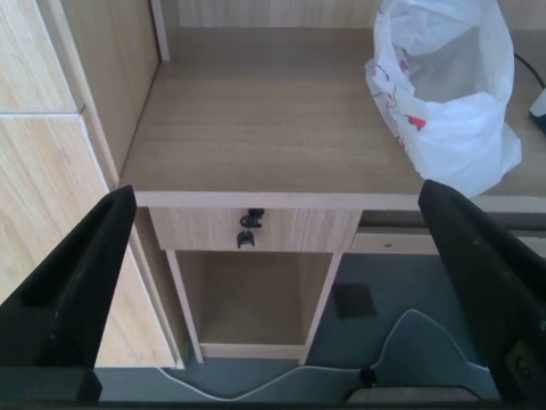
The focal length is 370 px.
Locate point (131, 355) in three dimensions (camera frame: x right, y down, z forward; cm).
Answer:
(-32.8, 35.1, 82.3)

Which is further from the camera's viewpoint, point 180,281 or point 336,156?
point 180,281

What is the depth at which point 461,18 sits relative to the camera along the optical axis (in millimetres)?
616

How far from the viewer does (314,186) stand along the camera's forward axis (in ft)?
1.543

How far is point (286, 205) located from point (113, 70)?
266mm

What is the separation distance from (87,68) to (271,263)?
0.783 meters

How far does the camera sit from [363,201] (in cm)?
47.2

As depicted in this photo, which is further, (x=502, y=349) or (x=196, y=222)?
(x=196, y=222)

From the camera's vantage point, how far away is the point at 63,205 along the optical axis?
1.487ft

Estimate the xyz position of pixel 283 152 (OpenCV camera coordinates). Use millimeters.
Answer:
(14, -71, 508)

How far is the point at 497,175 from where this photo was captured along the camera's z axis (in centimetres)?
47.0

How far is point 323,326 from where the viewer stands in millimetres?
1065

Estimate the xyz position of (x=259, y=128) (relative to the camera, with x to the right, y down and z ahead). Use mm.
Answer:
(-20, -110, 538)

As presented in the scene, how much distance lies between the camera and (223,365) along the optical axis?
98.0 cm

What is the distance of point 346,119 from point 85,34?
0.367 m

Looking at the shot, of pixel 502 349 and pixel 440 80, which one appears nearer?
pixel 502 349

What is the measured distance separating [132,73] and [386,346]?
3.073ft

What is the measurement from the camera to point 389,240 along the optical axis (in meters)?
0.565

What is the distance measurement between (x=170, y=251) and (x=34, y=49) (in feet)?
1.150

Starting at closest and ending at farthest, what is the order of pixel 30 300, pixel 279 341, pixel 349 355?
pixel 30 300
pixel 279 341
pixel 349 355

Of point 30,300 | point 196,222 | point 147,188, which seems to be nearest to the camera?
point 30,300

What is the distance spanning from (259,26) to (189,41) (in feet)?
0.489

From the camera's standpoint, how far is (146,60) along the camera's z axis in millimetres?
562
